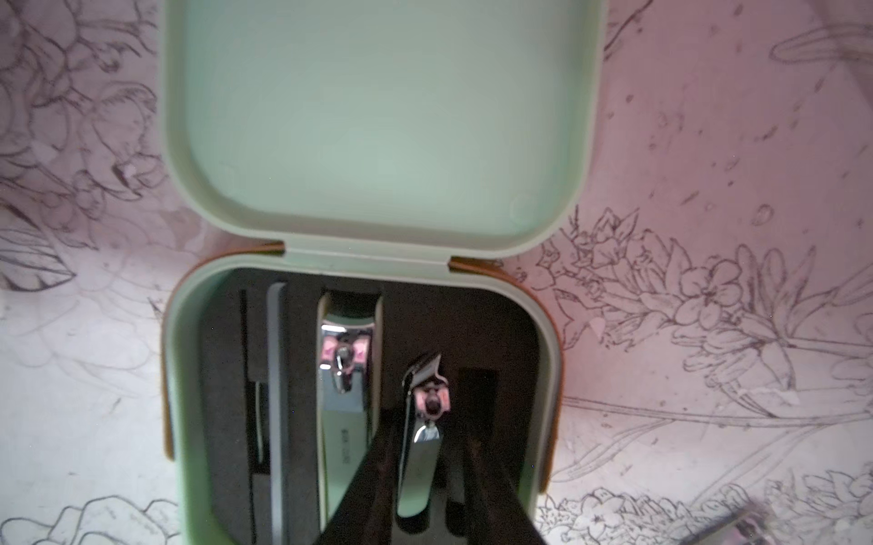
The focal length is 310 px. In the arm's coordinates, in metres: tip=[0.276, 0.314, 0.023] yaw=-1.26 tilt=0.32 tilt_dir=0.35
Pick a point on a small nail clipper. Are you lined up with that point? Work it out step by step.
Small nail clipper: at (421, 453)
Spot straight below the gripper: (431, 439)
Error right in the picture ≈ -0.004 m
Error up in the picture ≈ -0.005 m
Picture right, in the arm's axes = (cos(yaw), sin(yaw)) = (cos(-1.26), sin(-1.26)) = (0.306, -0.952)
Picture up, in the arm's axes = (-sin(yaw), cos(yaw)) = (0.952, 0.306)
Move = error right * picture right + error up * picture up = -0.004 * (0.306, -0.952) + (-0.005) * (0.952, 0.306) = (-0.006, 0.002) m
Goal = tip + move = (0.276, 0.314) + (-0.006, 0.002) = (0.270, 0.316) m
Distance to move = sqrt((-0.006)^2 + 0.002^2) = 0.006 m
Lined up (within 0.02 m)? 0.006 < 0.02, so yes
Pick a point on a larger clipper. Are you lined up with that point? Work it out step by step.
Larger clipper: at (347, 401)
Spot straight below the gripper: (431, 439)
Error right in the picture ≈ -0.027 m
Error up in the picture ≈ 0.012 m
Picture right, in the arm's axes = (cos(yaw), sin(yaw)) = (cos(-1.26), sin(-1.26)) = (0.306, -0.952)
Picture up, in the arm's axes = (-sin(yaw), cos(yaw)) = (0.952, 0.306)
Move = error right * picture right + error up * picture up = -0.027 * (0.306, -0.952) + 0.012 * (0.952, 0.306) = (0.003, 0.029) m
Goal = tip + move = (0.276, 0.314) + (0.003, 0.029) = (0.279, 0.343) m
Distance to move = sqrt(0.003^2 + 0.029^2) = 0.029 m
Lined up (within 0.02 m)? 0.029 >= 0.02, so no
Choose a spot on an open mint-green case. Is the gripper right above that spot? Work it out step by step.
Open mint-green case: at (180, 377)
Spot straight below the gripper: (431, 439)
Error right in the picture ≈ -0.077 m
Error up in the picture ≈ 0.017 m
Picture right, in the arm's axes = (cos(yaw), sin(yaw)) = (cos(-1.26), sin(-1.26)) = (0.306, -0.952)
Picture up, in the arm's axes = (-sin(yaw), cos(yaw)) = (0.952, 0.306)
Move = error right * picture right + error up * picture up = -0.077 * (0.306, -0.952) + 0.017 * (0.952, 0.306) = (-0.007, 0.079) m
Goal = tip + move = (0.276, 0.314) + (-0.007, 0.079) = (0.269, 0.393) m
Distance to move = sqrt((-0.007)^2 + 0.079^2) = 0.079 m
Lined up (within 0.02 m)? 0.079 >= 0.02, so no
